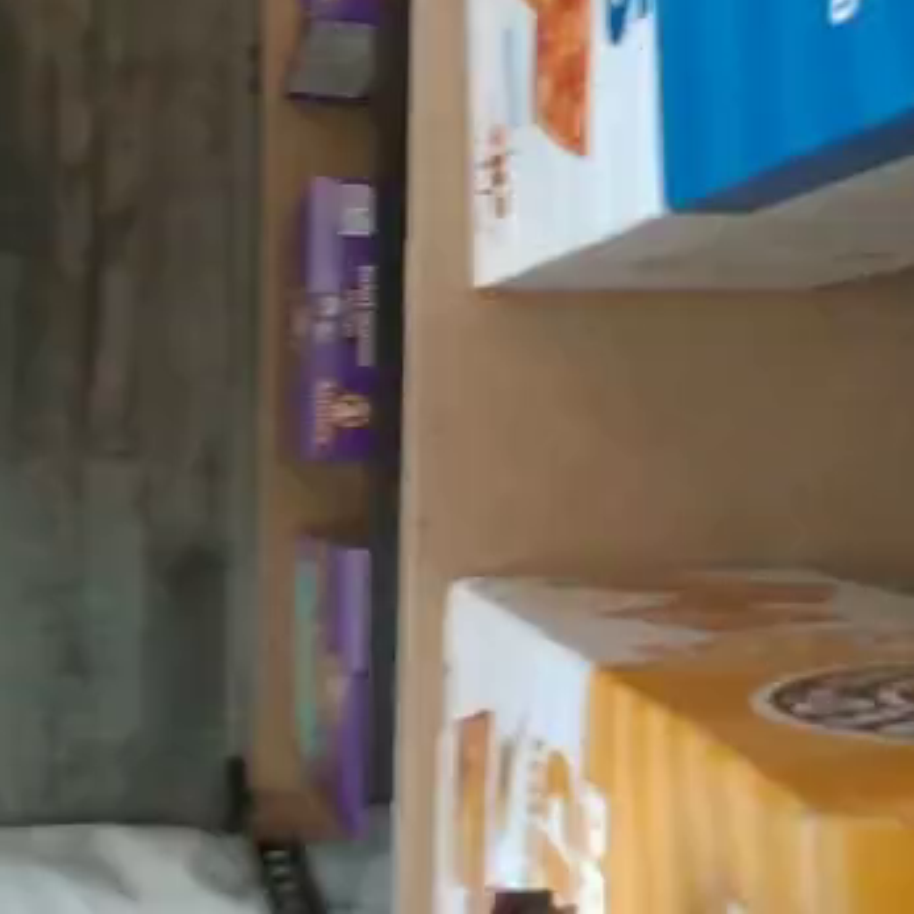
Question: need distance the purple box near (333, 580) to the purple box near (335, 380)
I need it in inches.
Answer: Best guess: 4.2 inches.

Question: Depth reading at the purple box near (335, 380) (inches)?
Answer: The depth is 30.0 inches.

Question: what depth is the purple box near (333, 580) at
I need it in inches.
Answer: Depth: 31.3 inches.

